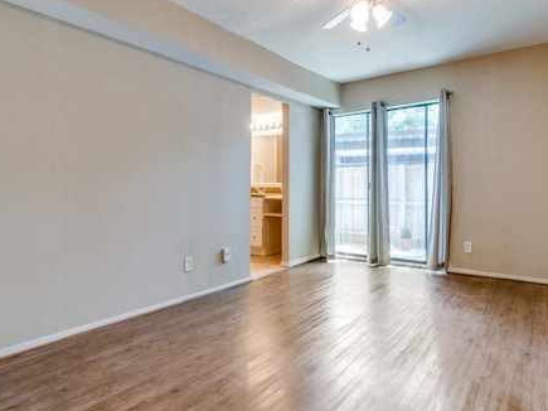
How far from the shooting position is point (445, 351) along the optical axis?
2.52m

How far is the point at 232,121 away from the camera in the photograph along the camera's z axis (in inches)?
164

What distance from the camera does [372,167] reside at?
5030mm

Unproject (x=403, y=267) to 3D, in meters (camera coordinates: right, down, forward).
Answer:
(1.74, 0.81, 4.87)

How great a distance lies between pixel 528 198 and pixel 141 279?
4.10 m

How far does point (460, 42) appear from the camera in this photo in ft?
12.1

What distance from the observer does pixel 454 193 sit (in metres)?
4.46

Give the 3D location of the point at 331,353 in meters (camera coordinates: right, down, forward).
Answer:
(0.40, 0.98, 2.57)

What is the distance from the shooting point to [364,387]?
7.01 feet

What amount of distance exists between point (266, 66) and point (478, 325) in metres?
3.22

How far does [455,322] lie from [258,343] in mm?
1609

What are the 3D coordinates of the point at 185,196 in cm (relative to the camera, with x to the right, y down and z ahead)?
(-84, -11, 376)

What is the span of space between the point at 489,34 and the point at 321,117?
259 cm

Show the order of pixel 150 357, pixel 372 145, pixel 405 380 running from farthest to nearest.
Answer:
pixel 372 145 → pixel 150 357 → pixel 405 380

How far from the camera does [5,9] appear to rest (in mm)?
2520

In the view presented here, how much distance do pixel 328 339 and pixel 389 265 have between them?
8.28 ft

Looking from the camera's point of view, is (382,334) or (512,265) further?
(512,265)

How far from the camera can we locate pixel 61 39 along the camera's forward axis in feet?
9.13

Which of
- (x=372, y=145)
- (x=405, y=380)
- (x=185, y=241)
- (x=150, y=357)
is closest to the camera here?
(x=405, y=380)

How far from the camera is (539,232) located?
154 inches

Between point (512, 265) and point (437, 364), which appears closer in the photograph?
point (437, 364)

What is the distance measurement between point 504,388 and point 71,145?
326 cm

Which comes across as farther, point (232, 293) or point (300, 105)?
point (300, 105)
